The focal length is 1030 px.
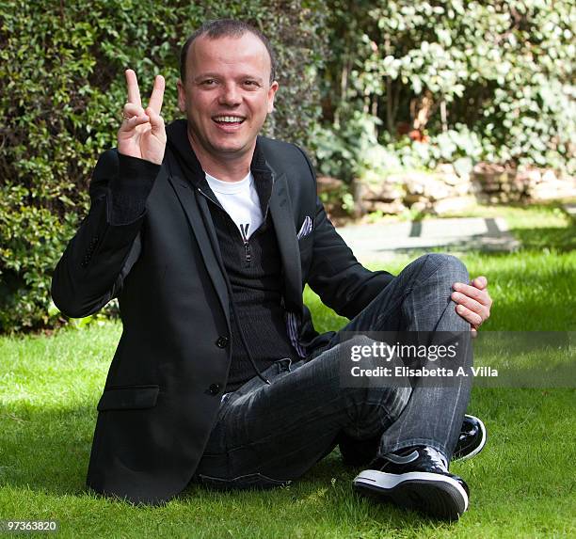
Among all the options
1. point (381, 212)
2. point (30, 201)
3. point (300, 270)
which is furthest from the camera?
point (381, 212)

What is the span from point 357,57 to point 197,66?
855cm

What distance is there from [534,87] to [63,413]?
28.4 feet

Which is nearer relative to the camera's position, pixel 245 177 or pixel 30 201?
pixel 245 177

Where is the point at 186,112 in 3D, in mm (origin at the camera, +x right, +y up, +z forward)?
(-313, 486, 3178)

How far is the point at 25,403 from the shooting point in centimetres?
434

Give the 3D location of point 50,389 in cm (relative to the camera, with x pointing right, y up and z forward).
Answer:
(-105, -53, 454)

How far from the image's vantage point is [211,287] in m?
2.99

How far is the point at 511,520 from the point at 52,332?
12.2 feet

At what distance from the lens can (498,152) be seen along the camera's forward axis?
11930mm

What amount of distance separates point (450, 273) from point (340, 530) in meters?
0.78

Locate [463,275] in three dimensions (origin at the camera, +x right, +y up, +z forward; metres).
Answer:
(0.51, -0.02, 2.96)

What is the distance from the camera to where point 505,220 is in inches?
400

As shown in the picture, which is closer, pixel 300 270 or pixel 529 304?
pixel 300 270

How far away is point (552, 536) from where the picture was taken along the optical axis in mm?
2699

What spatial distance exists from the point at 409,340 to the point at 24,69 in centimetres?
330

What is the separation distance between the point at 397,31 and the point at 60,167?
21.5ft

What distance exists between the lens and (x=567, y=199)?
11.8 metres

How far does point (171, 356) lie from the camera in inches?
115

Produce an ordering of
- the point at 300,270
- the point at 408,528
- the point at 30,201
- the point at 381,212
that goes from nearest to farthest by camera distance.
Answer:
the point at 408,528, the point at 300,270, the point at 30,201, the point at 381,212

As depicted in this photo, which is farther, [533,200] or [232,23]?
[533,200]

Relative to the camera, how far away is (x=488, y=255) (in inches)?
309

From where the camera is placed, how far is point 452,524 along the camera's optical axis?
9.00ft
